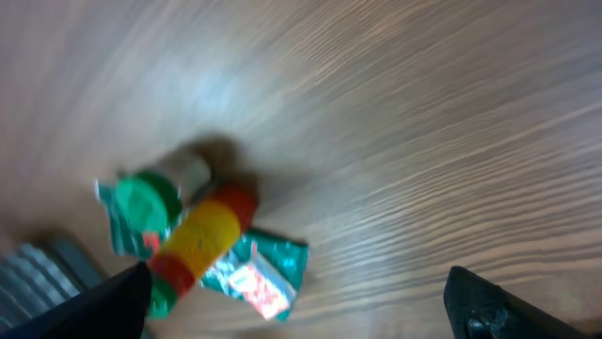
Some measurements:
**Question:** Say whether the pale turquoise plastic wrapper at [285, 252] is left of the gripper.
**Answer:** Yes

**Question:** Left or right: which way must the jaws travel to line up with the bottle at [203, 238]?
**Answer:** left

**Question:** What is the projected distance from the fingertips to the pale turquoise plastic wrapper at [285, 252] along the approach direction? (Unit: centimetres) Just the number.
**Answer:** 22.1

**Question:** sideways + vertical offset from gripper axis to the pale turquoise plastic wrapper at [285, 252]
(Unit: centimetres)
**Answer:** left: 1.7; down: 17.4

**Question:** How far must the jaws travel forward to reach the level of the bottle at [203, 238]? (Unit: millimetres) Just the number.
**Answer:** 158

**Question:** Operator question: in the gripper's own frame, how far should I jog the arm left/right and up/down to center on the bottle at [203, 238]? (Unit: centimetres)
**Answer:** left: 8.9; down: 10.5

